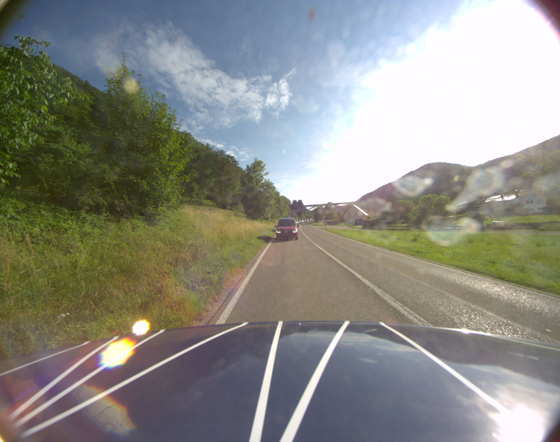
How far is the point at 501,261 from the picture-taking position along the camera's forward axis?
7905 millimetres

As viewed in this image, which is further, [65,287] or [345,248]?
[345,248]

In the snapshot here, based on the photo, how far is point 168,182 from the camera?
11.4 metres

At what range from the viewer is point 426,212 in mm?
52405

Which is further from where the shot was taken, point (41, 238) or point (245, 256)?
point (245, 256)

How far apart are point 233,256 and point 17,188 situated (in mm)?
8113

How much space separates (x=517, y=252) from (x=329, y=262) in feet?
35.1

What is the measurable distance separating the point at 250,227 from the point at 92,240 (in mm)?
16819

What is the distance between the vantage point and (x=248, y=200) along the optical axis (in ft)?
126

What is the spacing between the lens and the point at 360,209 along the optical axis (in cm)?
7863

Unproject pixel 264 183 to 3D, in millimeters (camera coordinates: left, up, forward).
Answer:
(3731, 8788, 43086)

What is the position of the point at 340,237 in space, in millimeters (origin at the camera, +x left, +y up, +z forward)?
(-5371, -1270, 17671)

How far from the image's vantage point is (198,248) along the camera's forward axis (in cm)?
843

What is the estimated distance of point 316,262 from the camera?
7.60 metres

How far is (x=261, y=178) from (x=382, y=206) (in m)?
56.0

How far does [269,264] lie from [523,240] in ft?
72.8

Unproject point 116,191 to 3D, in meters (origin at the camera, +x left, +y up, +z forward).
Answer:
(6.92, 1.31, 8.24)

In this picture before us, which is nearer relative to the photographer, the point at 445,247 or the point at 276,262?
the point at 276,262

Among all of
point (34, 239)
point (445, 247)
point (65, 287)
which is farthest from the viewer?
point (445, 247)

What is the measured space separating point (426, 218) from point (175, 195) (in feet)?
203

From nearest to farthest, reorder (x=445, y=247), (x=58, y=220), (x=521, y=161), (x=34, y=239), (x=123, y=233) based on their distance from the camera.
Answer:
1. (x=34, y=239)
2. (x=58, y=220)
3. (x=123, y=233)
4. (x=521, y=161)
5. (x=445, y=247)

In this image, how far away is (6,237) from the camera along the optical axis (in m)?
4.75

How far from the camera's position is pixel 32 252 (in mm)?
4631
